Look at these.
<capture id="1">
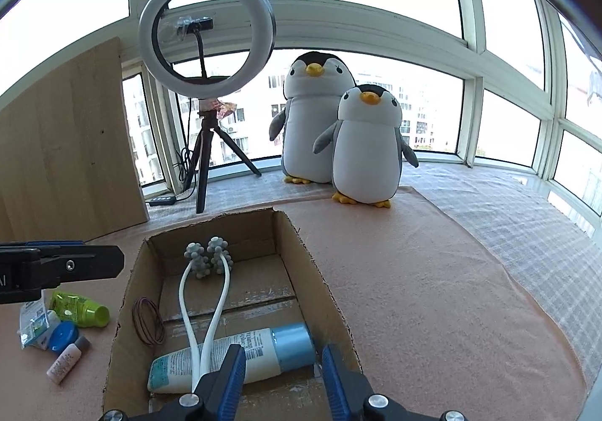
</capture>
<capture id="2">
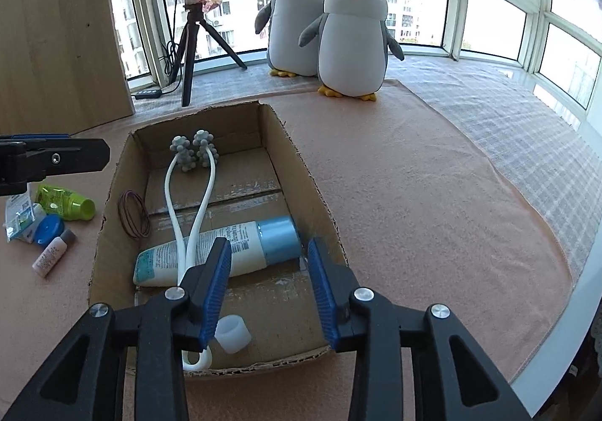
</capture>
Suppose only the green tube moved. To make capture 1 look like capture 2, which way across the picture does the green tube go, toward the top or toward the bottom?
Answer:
Toward the top.
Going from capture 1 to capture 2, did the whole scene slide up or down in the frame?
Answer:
Up.
